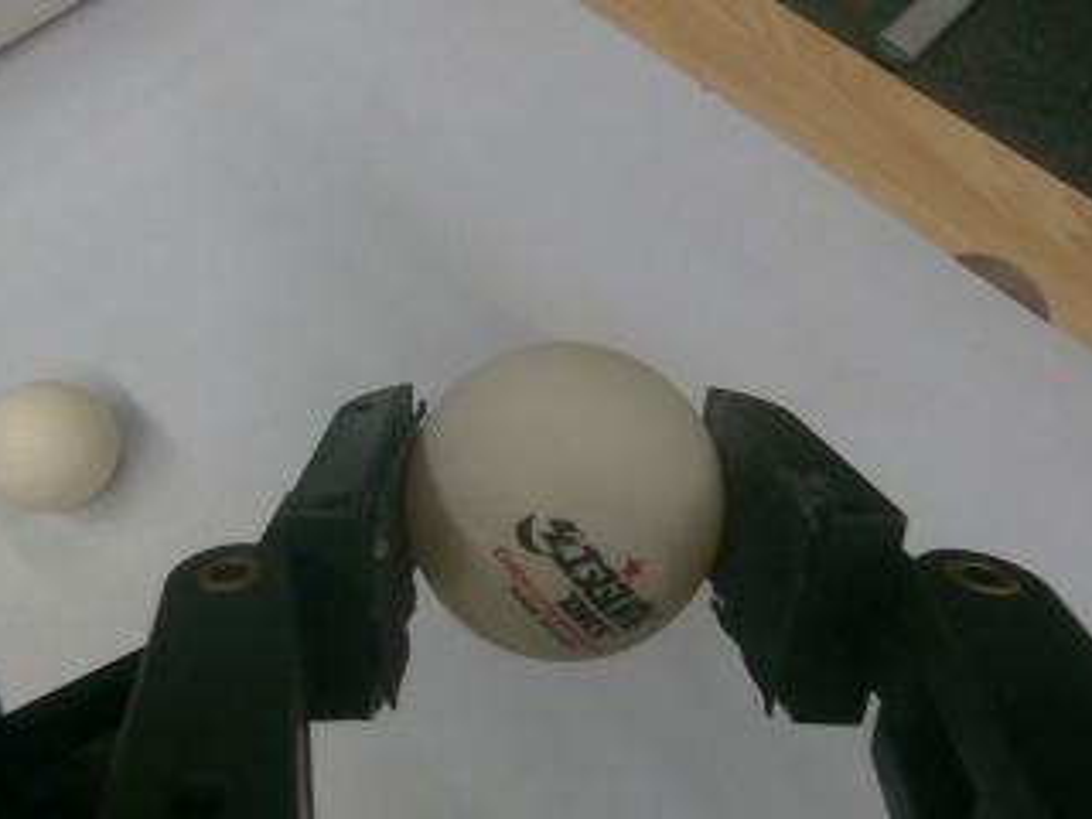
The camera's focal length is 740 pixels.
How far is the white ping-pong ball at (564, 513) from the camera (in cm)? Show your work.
Real span ≈ 3.8 cm
Opposite edges: (564, 342), (564, 656)
Apparent span = 656 - 342 = 314 px
Distance = focal length × real span / apparent span = 740 × 3.8 / 314 = 9.0 cm
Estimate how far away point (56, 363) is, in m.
0.258
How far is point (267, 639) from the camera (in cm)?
6.2
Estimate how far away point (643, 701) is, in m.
0.230
